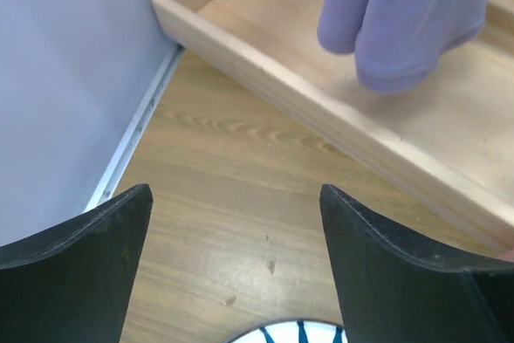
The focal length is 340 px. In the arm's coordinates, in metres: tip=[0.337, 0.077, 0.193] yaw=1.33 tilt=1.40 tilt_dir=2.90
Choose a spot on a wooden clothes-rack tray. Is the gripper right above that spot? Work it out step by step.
Wooden clothes-rack tray: pixel (445, 141)
Going straight down, the gripper lands at: (252, 270)
Gap right in the picture ≈ 0.200 m
Gap up in the picture ≈ 0.121 m
Picture right, in the arm's axes = (cos(yaw), sin(yaw)) = (cos(1.33), sin(1.33)) = (0.238, 0.971)
Picture up, in the arm's axes = (-sin(yaw), cos(yaw)) = (-0.971, 0.238)
Move = gap right × picture right + gap up × picture up = 0.200 × (0.238, 0.971) + 0.121 × (-0.971, 0.238) = (-0.070, 0.223) m
Target = tip + move = (0.337, 0.077) + (-0.070, 0.223) = (0.267, 0.300) m
Length of the move = √((-0.070)² + 0.223²) = 0.234 m
Lined up (within 0.02 m)? 0.234 ≥ 0.02, so no
